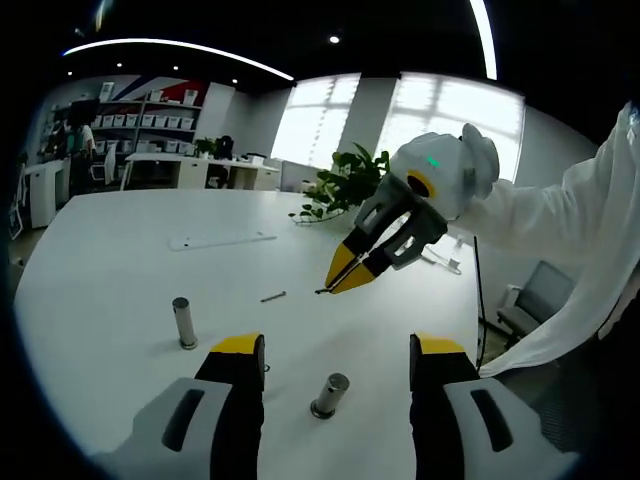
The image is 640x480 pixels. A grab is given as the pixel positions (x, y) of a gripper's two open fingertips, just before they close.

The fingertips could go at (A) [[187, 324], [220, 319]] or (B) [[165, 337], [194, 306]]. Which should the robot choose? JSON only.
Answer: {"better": "B", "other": "finger_hits_object"}

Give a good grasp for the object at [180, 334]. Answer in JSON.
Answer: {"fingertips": [[168, 325], [200, 320]]}

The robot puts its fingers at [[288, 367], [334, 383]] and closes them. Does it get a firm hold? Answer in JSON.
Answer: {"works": false, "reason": "finger_hits_object"}

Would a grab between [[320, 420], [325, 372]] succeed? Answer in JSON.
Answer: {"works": true}

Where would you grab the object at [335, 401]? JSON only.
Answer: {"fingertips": [[327, 374], [334, 420]]}

